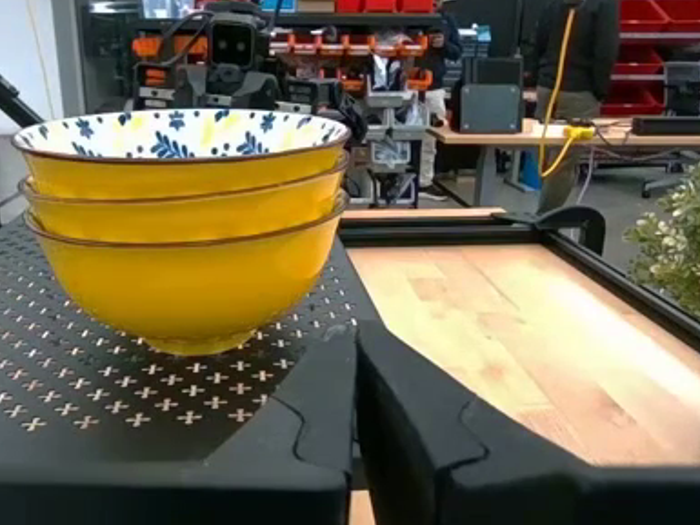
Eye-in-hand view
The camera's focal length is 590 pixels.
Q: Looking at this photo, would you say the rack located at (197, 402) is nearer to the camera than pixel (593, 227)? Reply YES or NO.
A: YES
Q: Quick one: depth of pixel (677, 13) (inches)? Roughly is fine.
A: 195
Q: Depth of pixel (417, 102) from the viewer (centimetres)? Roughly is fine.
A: 310
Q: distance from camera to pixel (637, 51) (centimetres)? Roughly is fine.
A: 499
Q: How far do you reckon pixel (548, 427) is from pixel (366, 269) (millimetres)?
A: 349
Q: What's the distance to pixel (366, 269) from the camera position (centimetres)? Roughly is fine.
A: 75
